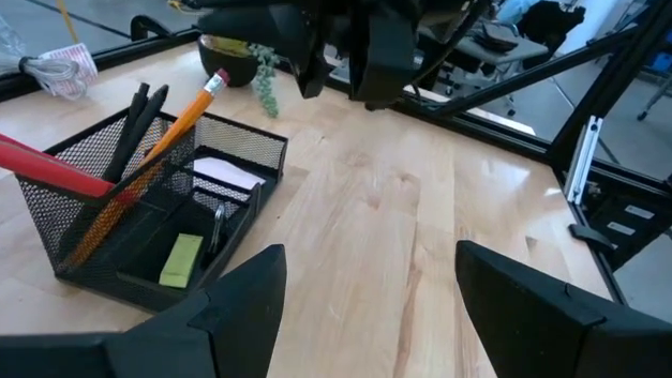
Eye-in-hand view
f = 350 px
**Depth reading at the yellow-green marker at (184, 259)? Use cm. Just the number.**
28

**Depth reading at the orange pencil at (167, 141)? Use cm. Just the number.**
25

**Depth reading at the surface at (79, 166)? Use cm. Just the number.**
23

**Depth reading at the surface at (108, 251)? Use cm. Just the number.**
24

**Depth reading at the surface at (520, 331)? Use cm. Just the number.**
7

**Depth reading at the surface at (468, 327)? Use cm. Just the number.**
30

**What distance separates the surface at (229, 251) from the camera? Use cm. Just the number.**
28

**How far is the surface at (205, 160) from me, looking through this camera? Use cm. Just the number.**
38

